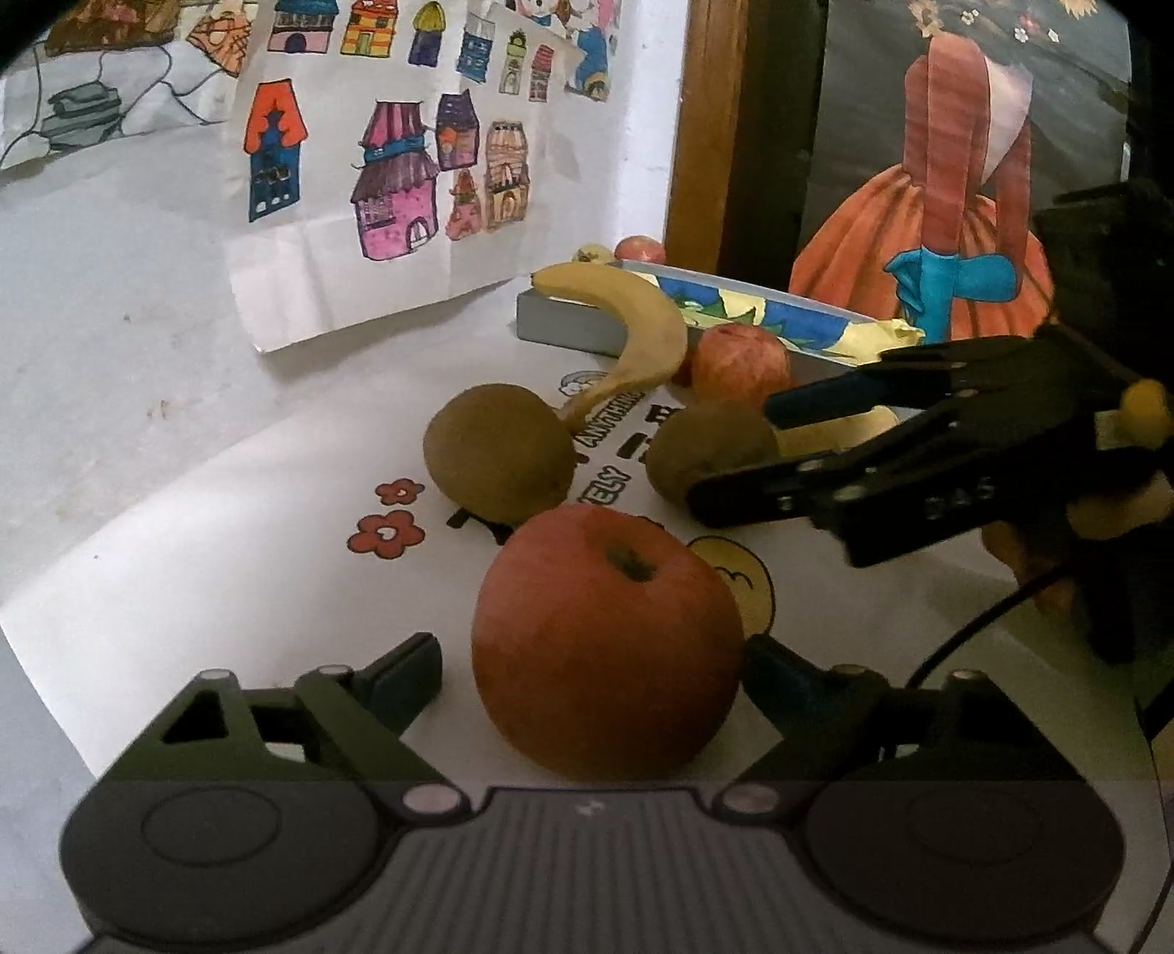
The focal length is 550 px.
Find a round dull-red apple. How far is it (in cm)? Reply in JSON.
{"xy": [609, 641], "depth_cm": 10.7}
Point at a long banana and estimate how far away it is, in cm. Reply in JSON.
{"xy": [658, 336], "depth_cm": 31.5}
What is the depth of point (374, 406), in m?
0.30
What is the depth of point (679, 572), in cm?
12.4
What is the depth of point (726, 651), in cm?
11.9
